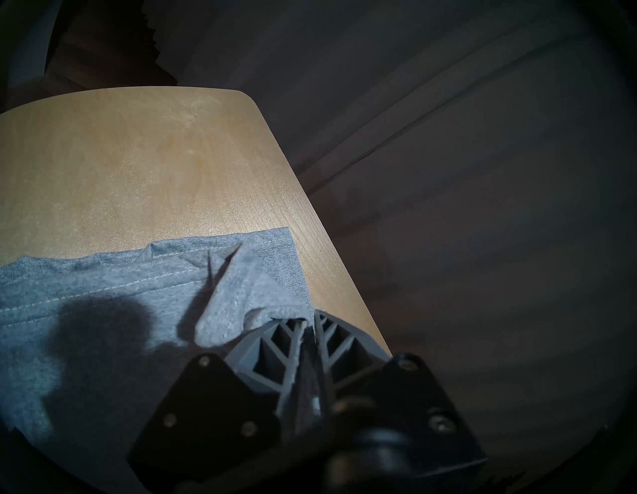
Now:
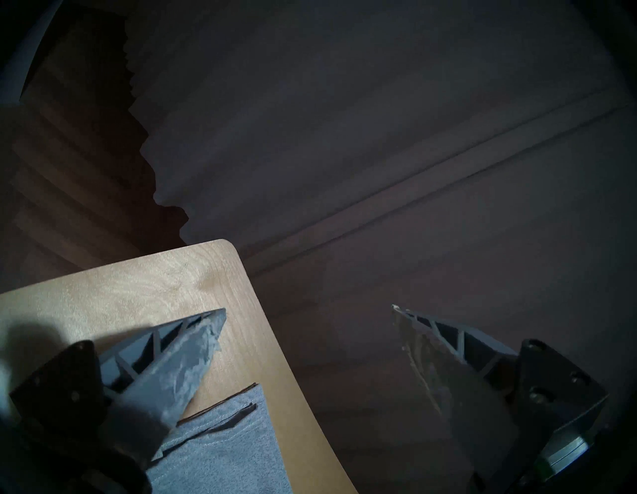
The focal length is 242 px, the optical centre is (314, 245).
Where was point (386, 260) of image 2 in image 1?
[435, 163]
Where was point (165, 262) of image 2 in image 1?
[177, 97]
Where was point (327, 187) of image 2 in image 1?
[362, 90]
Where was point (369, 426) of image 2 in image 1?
[422, 353]
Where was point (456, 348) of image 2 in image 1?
on the gripper
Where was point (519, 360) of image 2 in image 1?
on the gripper
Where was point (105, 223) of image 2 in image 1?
hidden
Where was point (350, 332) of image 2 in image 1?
[398, 251]
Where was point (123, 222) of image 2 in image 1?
hidden
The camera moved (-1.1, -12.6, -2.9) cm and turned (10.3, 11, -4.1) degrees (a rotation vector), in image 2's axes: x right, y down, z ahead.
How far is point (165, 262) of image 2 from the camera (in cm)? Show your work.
Match in image 1: (177, 97)
Lens distortion: too large to triangulate
Estimated depth ~ 22.2 cm
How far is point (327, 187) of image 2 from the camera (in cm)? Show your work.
Match in image 1: (362, 90)
Lens distortion: too large to triangulate
Estimated depth ~ 76.4 cm
